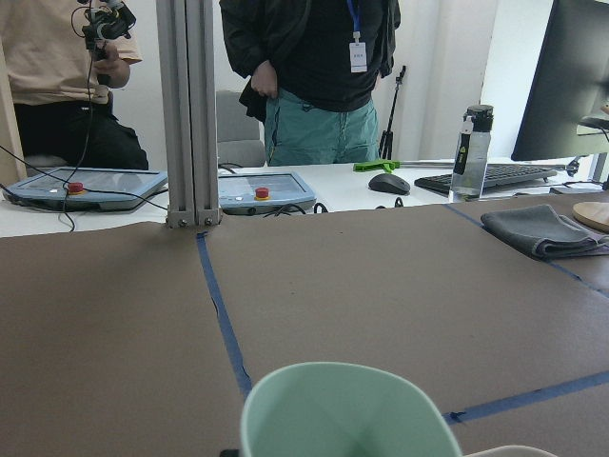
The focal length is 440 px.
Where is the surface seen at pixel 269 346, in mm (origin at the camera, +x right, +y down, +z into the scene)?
(-29, 95, 366)

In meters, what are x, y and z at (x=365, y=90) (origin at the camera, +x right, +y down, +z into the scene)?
(0.183, -0.422, 1.332)

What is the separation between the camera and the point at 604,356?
1.226ft

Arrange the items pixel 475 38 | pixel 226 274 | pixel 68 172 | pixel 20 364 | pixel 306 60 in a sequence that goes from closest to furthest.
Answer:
pixel 20 364 → pixel 226 274 → pixel 68 172 → pixel 306 60 → pixel 475 38

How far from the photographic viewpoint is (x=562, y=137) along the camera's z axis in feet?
3.149

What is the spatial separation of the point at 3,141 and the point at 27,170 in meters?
0.104

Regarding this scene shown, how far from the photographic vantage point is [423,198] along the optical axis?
1106mm

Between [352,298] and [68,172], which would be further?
[68,172]

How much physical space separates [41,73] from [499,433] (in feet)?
5.218

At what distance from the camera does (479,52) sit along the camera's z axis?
2.108m

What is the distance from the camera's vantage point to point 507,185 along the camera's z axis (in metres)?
1.250

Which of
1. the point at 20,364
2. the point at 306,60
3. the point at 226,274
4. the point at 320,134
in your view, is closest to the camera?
the point at 20,364

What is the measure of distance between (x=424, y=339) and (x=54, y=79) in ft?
4.841

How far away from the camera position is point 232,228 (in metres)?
0.593

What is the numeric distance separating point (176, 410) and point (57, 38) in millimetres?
1521

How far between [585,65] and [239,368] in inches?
37.65

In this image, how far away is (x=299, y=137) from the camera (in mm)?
1372

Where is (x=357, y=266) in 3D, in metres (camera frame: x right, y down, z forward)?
(0.060, 0.040, 0.510)

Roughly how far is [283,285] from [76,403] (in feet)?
0.716

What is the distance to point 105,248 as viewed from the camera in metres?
0.523

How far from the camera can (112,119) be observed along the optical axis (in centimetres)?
146.1

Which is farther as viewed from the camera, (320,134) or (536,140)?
(320,134)

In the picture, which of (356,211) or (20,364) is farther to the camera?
(356,211)
